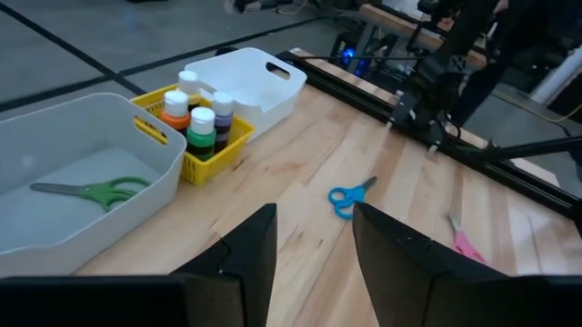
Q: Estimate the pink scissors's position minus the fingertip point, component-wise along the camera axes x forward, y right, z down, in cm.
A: (34.6, 25.3, 9.1)
